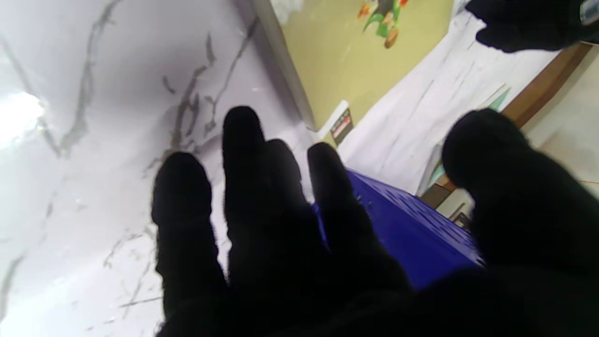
Prompt: Between the surface at (463, 50) and the surface at (57, 258), what's the distance? A rough figure will do.
Response: 382 mm

Prompt: How much distance lies between the surface at (167, 104) and the surface at (104, 85), point to point? A rough figure will do.
Response: 23 mm

Prompt: farther from camera: the surface at (104, 85) or the surface at (487, 18)?
Response: the surface at (487, 18)

Prompt: What's the z-distance of the surface at (463, 50) from the camera? A rough figure will do.
Response: 281 mm

Prompt: Check whether the distance from the camera to the surface at (167, 104) is below 200 mm. True or false?
Response: true

Prompt: Compare the depth of the surface at (373, 22) and the surface at (57, 258); which is closer to the camera?
Response: the surface at (57, 258)

Prompt: how far the surface at (373, 22) from the surface at (487, 18)
A rough figure will do.
Response: 123 mm

Prompt: Tell me the distance between the camera and the surface at (150, 14). A rough figure will do.
Response: 89 mm

